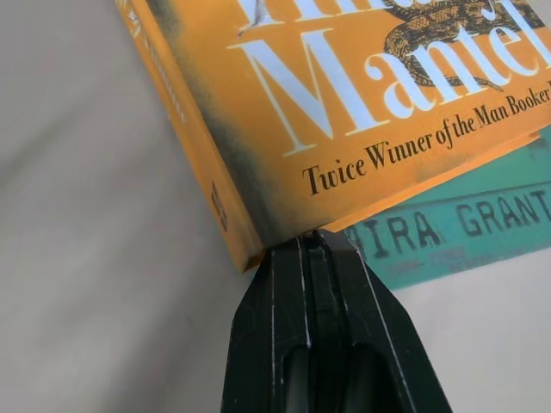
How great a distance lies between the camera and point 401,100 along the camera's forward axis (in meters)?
0.102

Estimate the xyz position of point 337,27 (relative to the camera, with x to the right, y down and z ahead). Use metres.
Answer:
(0.021, -0.058, 0.110)

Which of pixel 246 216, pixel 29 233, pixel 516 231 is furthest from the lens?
pixel 516 231

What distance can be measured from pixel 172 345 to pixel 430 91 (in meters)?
0.113

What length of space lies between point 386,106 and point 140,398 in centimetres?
10.9

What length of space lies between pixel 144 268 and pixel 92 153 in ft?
0.148

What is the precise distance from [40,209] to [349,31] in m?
0.114

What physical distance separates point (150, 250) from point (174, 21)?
0.224ft

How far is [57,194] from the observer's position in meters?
0.109

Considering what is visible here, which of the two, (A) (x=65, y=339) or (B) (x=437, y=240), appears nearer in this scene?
(A) (x=65, y=339)

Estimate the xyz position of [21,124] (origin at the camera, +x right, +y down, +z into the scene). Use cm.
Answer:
(-8.5, -2.8, 11.5)

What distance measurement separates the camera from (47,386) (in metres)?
0.090

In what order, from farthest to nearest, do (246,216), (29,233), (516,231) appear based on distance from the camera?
(516,231) > (29,233) > (246,216)

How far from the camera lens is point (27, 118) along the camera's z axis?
0.117m

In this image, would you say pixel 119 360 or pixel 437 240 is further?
pixel 437 240

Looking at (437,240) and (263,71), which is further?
(437,240)

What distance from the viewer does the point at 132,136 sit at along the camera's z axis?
0.123 metres

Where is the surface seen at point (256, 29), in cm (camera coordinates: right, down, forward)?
(-0.4, -5.1, 9.8)

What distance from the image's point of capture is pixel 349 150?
0.092 metres

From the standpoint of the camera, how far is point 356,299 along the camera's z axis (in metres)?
0.064

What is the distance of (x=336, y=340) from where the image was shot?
0.197 feet

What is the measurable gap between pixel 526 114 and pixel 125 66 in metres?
0.151

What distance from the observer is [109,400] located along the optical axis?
0.303 ft
